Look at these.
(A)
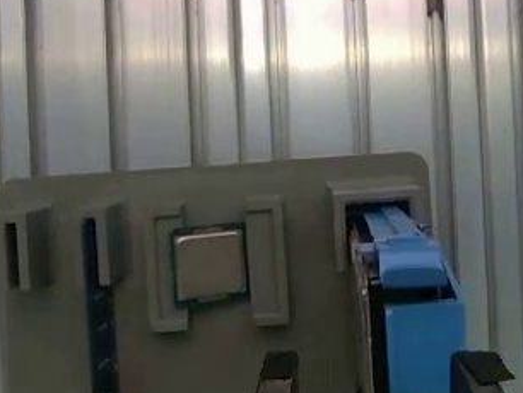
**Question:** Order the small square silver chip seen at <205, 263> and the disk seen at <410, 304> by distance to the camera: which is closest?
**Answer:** the disk

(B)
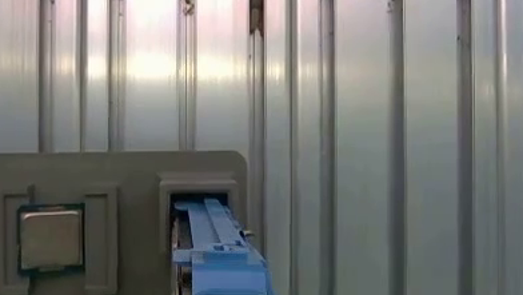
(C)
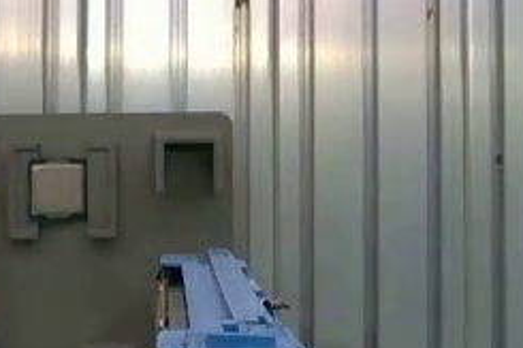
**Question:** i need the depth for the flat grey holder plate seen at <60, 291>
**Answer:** 51.5cm

